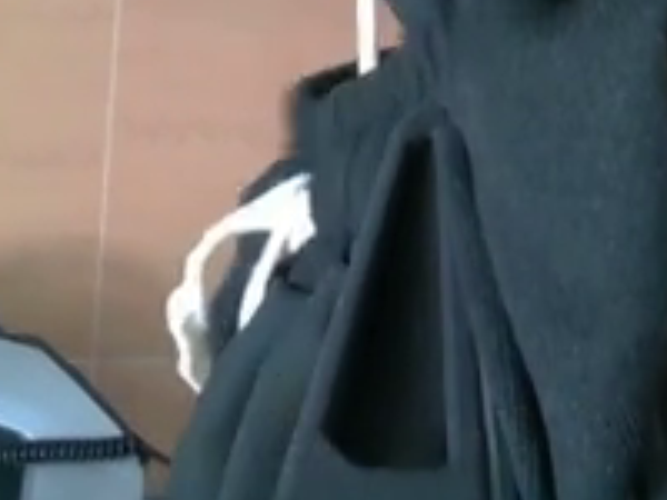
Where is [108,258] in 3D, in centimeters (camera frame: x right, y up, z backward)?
(-27.3, -0.9, -135.3)

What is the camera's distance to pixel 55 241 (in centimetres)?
135.8

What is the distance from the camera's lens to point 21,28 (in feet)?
4.839

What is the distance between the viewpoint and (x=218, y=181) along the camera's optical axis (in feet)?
4.599

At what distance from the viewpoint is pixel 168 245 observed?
1363mm

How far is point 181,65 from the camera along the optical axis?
1471 mm

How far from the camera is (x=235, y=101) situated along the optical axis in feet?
4.767

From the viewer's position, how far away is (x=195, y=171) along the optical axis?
4.622 ft

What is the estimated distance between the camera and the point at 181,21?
1499mm

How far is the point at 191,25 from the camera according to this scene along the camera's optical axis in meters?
1.498
